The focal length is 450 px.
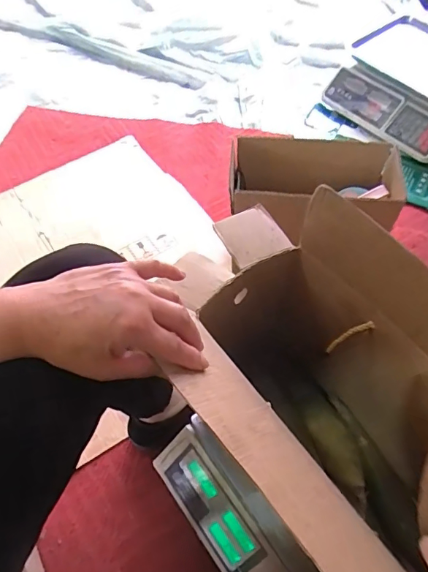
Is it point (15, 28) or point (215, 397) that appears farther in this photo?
point (15, 28)

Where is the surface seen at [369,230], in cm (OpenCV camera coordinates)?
(13.0, -4.6, 38.2)

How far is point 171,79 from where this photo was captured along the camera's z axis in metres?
1.298

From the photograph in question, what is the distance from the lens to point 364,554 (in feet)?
0.969

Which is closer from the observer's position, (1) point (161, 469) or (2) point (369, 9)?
(1) point (161, 469)

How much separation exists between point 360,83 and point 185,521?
3.446ft

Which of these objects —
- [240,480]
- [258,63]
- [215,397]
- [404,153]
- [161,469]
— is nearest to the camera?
[215,397]

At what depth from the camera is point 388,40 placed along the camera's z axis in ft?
3.903

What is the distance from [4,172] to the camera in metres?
1.096

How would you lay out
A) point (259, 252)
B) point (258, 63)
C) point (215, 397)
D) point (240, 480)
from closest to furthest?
point (215, 397) → point (259, 252) → point (240, 480) → point (258, 63)

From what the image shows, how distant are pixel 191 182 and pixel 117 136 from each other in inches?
8.81

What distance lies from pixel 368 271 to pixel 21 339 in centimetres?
29.2

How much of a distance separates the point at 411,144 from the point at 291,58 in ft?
1.652

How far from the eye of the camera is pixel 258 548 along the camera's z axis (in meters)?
0.593

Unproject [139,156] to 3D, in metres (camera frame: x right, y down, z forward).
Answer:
(-0.180, -0.311, 1.122)

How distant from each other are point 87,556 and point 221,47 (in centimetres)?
136.0

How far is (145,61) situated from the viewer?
132.4 centimetres

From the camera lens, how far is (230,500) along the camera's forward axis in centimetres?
61.3

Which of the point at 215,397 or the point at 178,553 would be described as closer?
the point at 215,397

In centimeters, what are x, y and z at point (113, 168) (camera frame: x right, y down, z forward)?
(-24.1, -27.9, 110.7)

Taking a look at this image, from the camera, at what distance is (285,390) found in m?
0.580

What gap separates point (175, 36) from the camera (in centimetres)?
137.1

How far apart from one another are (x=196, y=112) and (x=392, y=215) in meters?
0.687
